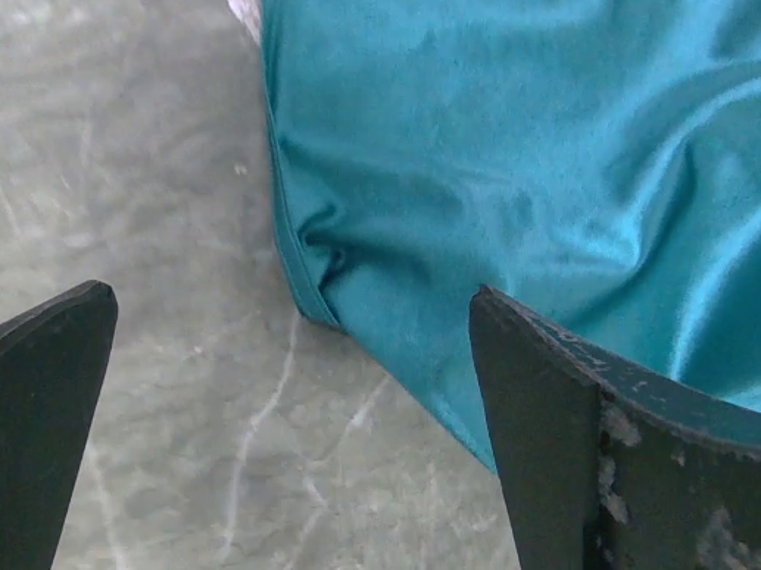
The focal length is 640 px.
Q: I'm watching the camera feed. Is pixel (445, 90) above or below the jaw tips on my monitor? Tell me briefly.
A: Pixel (445, 90) appears above the jaw tips in the photo.
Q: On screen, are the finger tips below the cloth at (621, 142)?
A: Yes.
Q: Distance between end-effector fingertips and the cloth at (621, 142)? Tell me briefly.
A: Around 167 millimetres, I'd say.
